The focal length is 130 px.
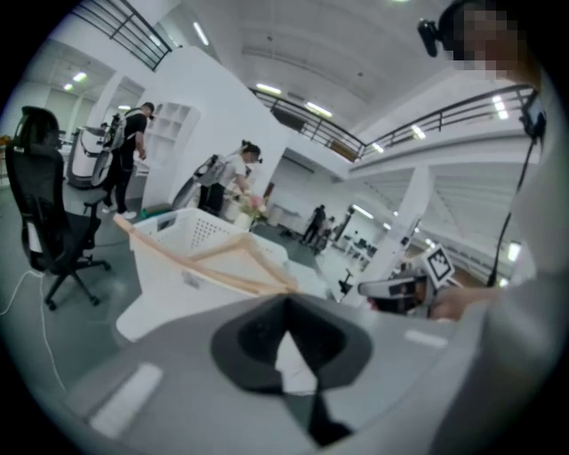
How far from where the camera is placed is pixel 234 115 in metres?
1.74

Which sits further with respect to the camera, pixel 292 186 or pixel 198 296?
pixel 292 186

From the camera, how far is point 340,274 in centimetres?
322.5

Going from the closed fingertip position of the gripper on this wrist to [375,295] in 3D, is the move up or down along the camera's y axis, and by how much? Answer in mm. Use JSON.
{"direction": "down", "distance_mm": 66}

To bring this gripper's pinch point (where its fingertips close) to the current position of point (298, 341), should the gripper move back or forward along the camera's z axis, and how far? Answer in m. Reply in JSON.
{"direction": "back", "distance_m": 0.025}

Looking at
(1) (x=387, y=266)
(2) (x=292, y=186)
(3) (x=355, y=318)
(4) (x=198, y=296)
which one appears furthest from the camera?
(2) (x=292, y=186)

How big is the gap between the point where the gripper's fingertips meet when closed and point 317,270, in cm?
300.4

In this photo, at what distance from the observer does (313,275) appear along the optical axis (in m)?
0.84

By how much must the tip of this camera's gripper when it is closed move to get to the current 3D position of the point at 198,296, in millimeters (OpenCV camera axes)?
(-171, 76, 99)

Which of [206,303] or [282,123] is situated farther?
[282,123]

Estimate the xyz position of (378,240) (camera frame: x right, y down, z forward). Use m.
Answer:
(3.921, 0.536, 5.017)

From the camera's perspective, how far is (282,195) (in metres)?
4.52

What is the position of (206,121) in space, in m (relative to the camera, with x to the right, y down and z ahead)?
(-1.351, -1.823, 1.722)

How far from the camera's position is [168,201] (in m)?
2.01

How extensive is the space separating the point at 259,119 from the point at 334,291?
3317 millimetres

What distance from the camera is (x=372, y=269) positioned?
1543mm

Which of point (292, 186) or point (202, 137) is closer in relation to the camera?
point (202, 137)

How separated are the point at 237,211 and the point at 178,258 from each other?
164.3 cm

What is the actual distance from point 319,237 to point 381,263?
2959 millimetres

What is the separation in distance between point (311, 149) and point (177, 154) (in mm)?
3007

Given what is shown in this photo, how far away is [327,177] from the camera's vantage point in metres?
4.46

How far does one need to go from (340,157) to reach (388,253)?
2.95 metres

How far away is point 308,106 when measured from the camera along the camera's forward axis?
479.8 centimetres

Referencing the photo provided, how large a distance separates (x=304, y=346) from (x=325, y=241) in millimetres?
4614

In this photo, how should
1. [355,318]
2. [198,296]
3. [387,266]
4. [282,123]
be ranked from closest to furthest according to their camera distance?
[355,318]
[198,296]
[387,266]
[282,123]

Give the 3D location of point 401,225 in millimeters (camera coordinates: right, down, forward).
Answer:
(1422, -31, 1348)

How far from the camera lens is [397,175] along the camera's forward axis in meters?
1.83
